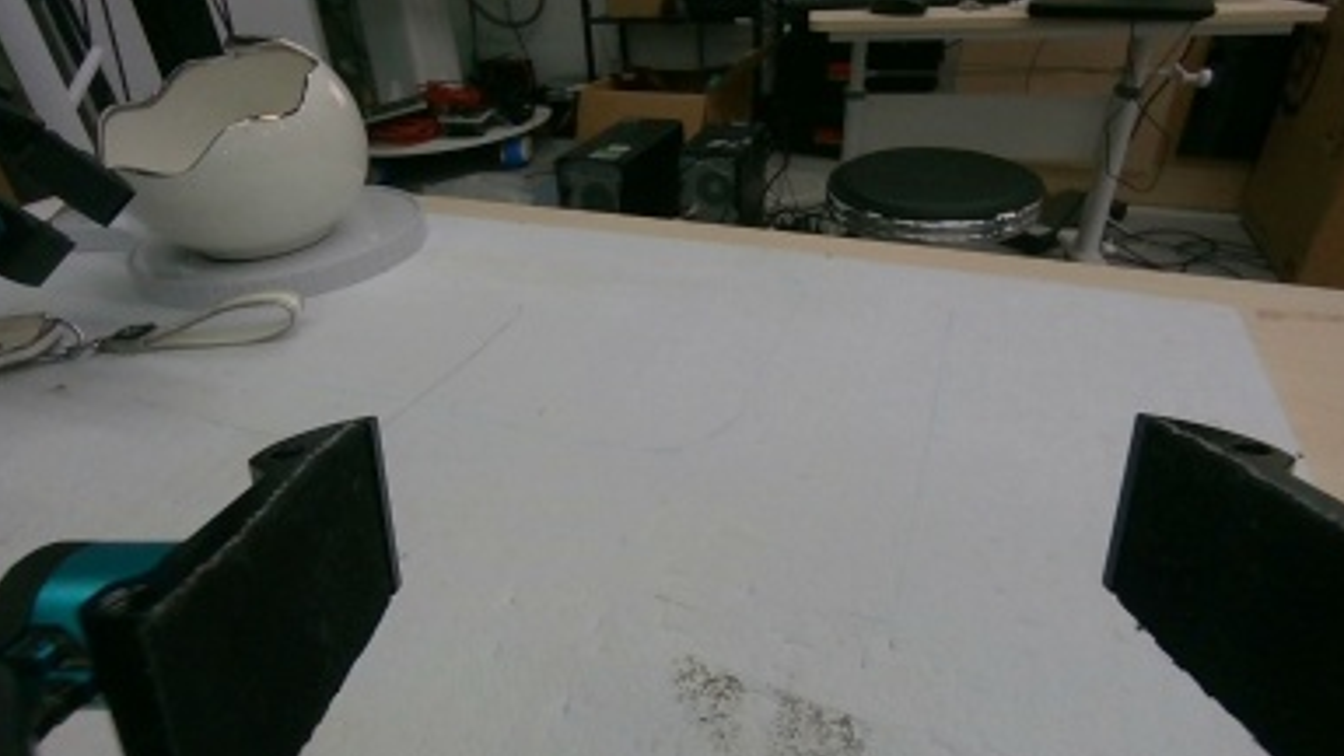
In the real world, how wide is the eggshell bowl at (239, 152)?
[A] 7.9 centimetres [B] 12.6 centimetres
[B]
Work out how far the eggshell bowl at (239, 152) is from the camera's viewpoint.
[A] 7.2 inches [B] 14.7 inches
[B]
